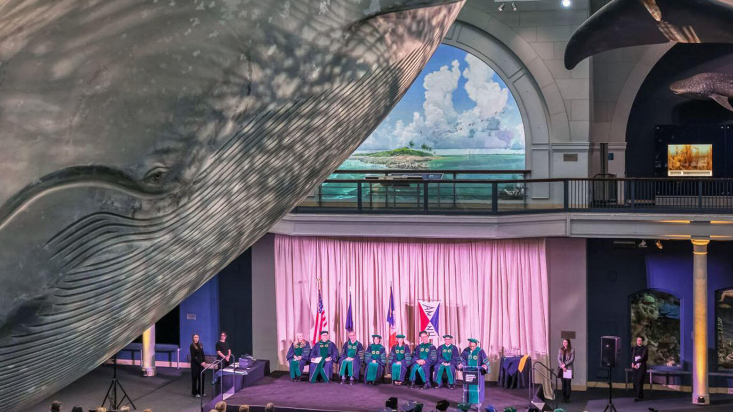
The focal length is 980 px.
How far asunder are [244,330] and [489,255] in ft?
22.6

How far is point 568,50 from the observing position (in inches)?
132

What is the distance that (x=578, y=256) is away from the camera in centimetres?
2411

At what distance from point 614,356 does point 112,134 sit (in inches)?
808

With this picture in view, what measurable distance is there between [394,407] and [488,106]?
10403 millimetres

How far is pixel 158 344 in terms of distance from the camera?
26721 mm

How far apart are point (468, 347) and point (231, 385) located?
577 cm

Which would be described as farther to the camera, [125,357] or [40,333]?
[125,357]

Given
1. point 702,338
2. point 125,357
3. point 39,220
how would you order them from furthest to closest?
1. point 125,357
2. point 702,338
3. point 39,220

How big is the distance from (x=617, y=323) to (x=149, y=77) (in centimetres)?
2493

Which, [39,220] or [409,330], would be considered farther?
[409,330]

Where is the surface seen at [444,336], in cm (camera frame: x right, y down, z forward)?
(188, 317, 2413)

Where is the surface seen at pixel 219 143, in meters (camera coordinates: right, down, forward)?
(-0.19, -0.08, 1.23)

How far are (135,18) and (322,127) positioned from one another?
1.14ft

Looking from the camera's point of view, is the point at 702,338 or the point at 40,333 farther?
the point at 702,338

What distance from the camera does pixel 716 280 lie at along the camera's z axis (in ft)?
80.9

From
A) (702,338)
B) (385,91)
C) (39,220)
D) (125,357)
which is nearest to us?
(39,220)

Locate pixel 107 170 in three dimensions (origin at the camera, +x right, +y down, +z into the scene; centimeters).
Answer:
(-30, -4, 111)

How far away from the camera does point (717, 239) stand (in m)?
23.0

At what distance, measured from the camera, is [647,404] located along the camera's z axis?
22.7 m

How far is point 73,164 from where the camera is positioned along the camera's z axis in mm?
1094

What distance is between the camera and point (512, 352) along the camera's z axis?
2420 cm

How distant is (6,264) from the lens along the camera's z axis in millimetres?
1042
